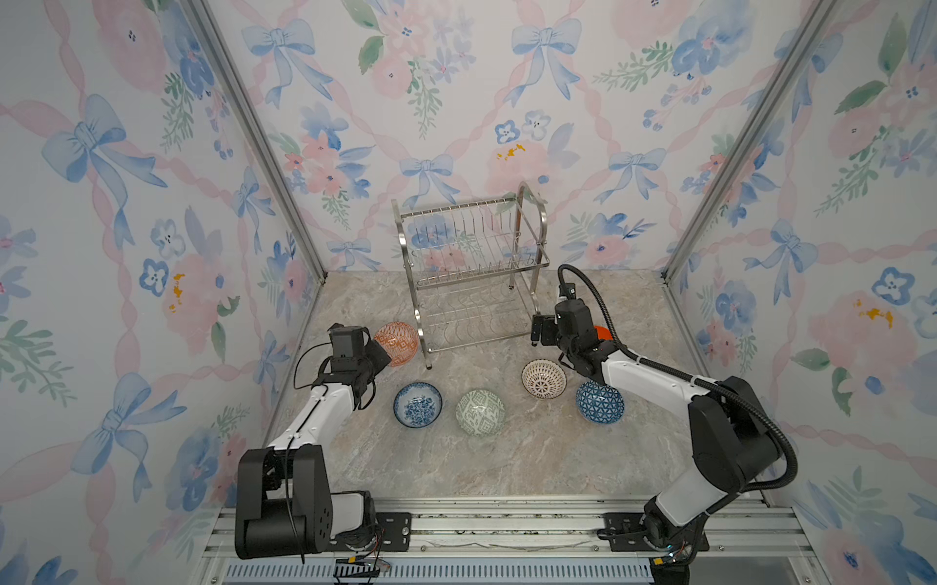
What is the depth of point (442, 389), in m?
0.96
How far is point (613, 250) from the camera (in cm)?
119.3
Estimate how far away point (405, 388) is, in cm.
90.5
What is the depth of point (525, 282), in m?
1.00
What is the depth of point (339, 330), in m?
0.71
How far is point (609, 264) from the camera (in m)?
1.25
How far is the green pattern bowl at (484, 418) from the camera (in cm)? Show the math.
Edge pixels: (467, 435), (501, 401)
Physical size ≈ 11.5 cm
Size in the image = √((501 - 467)² + (435 - 401)²) = 48 px
Focal length ≈ 360 px
Distance from the camera = focal length · physical size / size in the image = 360 · 11.5 / 48 = 86.2 cm
